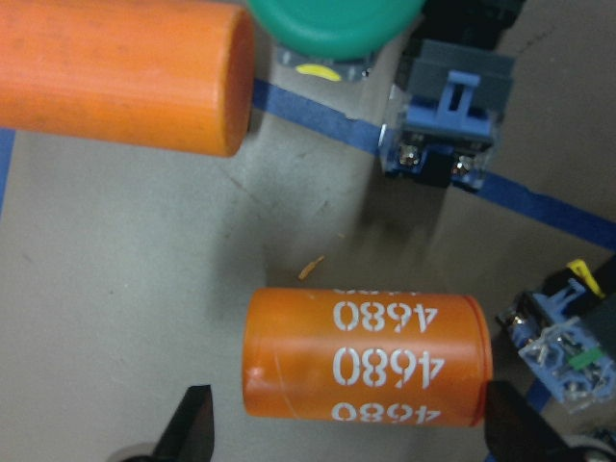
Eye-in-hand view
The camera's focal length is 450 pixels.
### In image space from the wrist cam, does the gripper go up or down toward the green cap located at [332, 23]? Reply in plain English.
Up, in the image.

